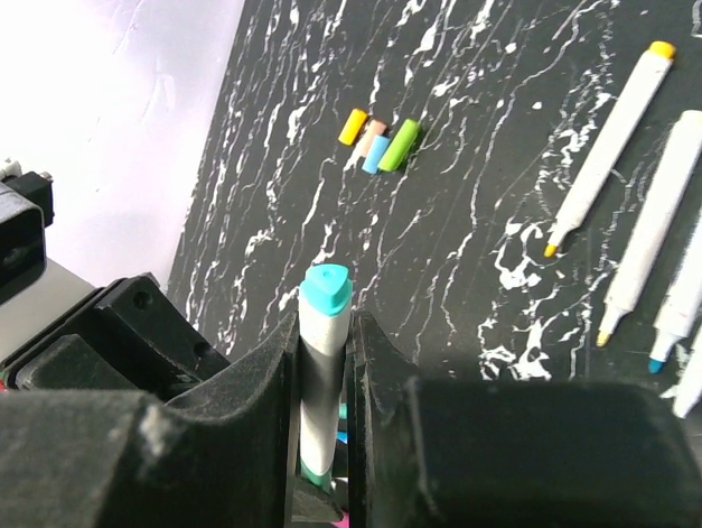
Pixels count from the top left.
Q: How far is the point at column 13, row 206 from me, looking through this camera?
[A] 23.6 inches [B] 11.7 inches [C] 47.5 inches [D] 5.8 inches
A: D
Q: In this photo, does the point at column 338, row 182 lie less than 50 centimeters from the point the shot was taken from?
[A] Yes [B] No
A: A
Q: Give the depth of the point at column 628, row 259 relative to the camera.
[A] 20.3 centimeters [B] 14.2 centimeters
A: A
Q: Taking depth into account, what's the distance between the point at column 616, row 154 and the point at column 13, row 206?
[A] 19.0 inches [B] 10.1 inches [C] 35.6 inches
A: B
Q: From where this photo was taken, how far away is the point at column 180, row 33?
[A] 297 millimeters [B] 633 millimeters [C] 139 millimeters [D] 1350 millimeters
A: B
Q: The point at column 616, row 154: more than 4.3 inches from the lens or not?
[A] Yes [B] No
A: A
